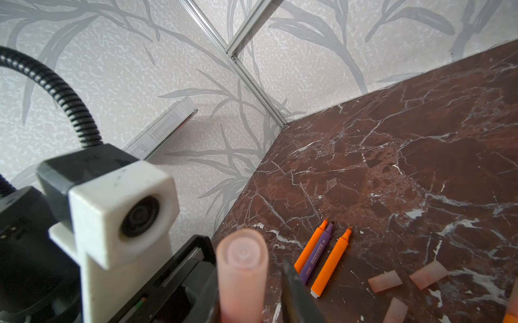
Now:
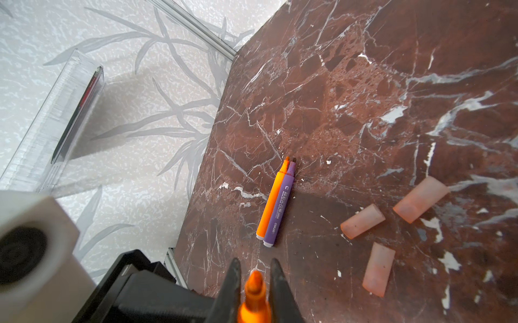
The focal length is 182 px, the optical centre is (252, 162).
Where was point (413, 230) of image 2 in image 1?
[422, 295]
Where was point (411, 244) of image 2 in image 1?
[420, 305]
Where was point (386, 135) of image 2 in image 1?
[408, 225]
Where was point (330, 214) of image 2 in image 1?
[359, 271]
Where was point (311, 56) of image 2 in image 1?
[355, 151]
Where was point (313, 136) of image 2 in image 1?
[351, 209]
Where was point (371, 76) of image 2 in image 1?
[401, 182]
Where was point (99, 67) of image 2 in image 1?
[196, 109]
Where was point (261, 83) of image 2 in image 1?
[308, 155]
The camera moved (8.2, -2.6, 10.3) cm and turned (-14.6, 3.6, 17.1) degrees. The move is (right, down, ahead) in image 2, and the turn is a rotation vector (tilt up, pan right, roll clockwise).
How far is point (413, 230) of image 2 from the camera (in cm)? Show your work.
In image 1: (422, 295)
Lens distortion: small, but non-square pixels can throw off triangulation
Depth ≈ 14.7 cm
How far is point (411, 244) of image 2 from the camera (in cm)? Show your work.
In image 1: (420, 305)
Lens distortion: small, but non-square pixels can throw off triangulation
Depth ≈ 14.5 cm
